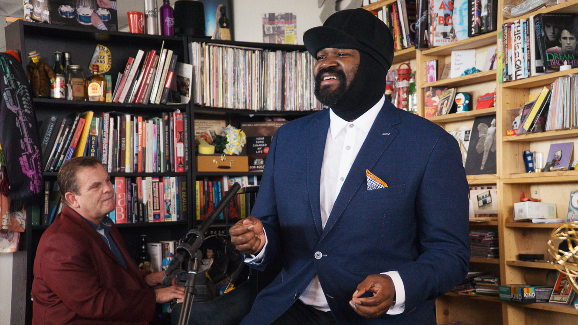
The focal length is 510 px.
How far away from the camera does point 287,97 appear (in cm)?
350

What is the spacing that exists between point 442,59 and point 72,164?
2.38 metres

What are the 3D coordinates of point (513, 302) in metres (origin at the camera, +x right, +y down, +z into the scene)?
(1.20, 0.75, 2.71)

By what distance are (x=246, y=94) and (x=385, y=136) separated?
2067 millimetres

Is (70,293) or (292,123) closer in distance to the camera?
(292,123)

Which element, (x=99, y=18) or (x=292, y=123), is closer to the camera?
(x=292, y=123)

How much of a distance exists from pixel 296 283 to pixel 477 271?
2.14 m

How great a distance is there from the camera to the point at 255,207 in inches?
62.5

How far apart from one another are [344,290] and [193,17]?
240 centimetres

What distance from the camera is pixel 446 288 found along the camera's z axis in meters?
1.29

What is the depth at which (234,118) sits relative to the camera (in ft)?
11.9

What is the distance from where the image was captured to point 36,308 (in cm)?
215

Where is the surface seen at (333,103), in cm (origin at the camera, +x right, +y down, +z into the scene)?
(13, -18, 152)

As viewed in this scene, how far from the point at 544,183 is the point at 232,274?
1.85 metres

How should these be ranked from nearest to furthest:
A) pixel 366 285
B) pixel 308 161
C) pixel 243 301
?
pixel 366 285 → pixel 308 161 → pixel 243 301

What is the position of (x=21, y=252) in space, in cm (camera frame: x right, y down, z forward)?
(-149, 50, 282)

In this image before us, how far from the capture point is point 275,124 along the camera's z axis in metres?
3.52

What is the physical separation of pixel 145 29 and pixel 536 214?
8.52ft

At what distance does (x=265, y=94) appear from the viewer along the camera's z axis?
345 cm

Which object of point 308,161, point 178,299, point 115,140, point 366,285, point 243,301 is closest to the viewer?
point 366,285

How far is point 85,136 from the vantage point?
295cm

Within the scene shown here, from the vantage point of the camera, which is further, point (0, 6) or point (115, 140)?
point (0, 6)

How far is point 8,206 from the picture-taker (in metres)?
2.68
